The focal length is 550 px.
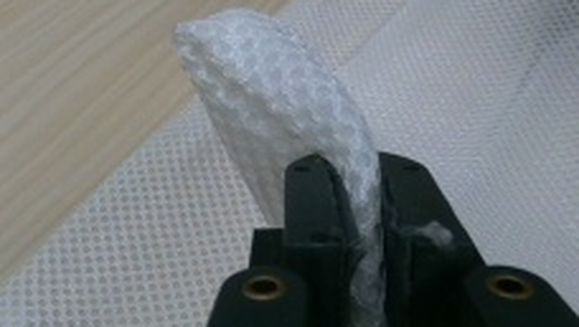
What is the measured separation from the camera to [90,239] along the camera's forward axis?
8.23 inches

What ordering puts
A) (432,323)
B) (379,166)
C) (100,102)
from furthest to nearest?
(100,102) → (379,166) → (432,323)

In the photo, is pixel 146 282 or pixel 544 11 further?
pixel 544 11

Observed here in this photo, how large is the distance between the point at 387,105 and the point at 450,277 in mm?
183

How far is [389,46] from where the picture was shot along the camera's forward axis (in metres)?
0.28

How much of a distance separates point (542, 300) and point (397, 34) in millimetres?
232

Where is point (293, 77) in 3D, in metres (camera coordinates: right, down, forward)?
(0.001, -0.017, 0.108)

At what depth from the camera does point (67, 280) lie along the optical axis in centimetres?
20.0

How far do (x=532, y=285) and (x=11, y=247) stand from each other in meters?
0.19

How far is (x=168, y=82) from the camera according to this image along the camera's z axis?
0.26 m

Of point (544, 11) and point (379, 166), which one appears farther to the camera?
point (544, 11)

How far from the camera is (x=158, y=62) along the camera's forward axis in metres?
0.26

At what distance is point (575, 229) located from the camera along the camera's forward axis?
215mm

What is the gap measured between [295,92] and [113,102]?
0.16 metres

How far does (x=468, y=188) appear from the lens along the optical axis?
22.7 centimetres

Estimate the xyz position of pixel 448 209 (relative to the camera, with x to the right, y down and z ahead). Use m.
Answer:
(0.025, 0.007, 0.084)

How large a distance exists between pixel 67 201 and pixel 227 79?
0.13 metres

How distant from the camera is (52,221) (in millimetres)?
213

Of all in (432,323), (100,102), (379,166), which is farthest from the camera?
(100,102)

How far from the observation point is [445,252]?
0.249 ft

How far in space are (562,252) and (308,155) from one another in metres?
0.15

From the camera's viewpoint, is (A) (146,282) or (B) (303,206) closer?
(B) (303,206)

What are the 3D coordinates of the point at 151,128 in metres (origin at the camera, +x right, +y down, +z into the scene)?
(-0.060, -0.015, 0.241)
